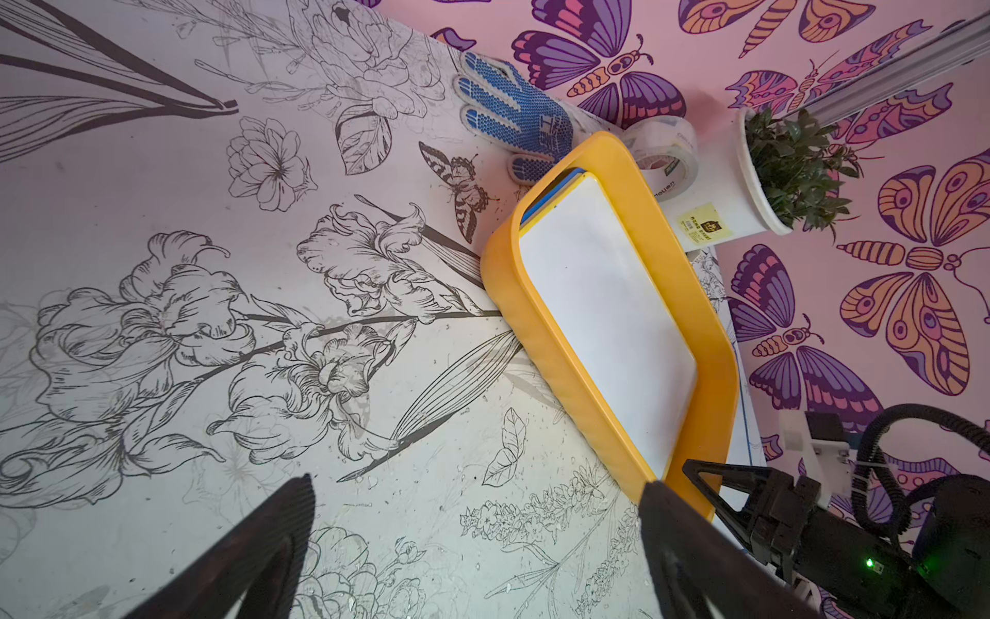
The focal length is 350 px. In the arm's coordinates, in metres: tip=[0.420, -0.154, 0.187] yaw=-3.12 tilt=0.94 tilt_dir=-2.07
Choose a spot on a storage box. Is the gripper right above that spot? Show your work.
Storage box: at (535, 342)
Where the gripper would land: (331, 454)
Offset right in the picture ≈ 0.150 m
Offset up in the picture ≈ 0.081 m
Picture right, in the arm's axes = (cos(yaw), sin(yaw)) = (cos(-3.12), sin(-3.12)) = (-1.000, -0.022)
Picture up, in the arm's axes = (-sin(yaw), cos(yaw)) = (0.022, -1.000)
Move = offset right · picture right + offset up · picture up = 0.150 · (-1.000, -0.022) + 0.081 · (0.022, -1.000) = (-0.148, -0.084) m
Target = tip + move = (0.420, -0.154) + (-0.148, -0.084) = (0.272, -0.238) m
Distance to move = √((-0.148)² + (-0.084)²) = 0.170 m
Lined up (within 0.02 m)? 0.170 ≥ 0.02, so no
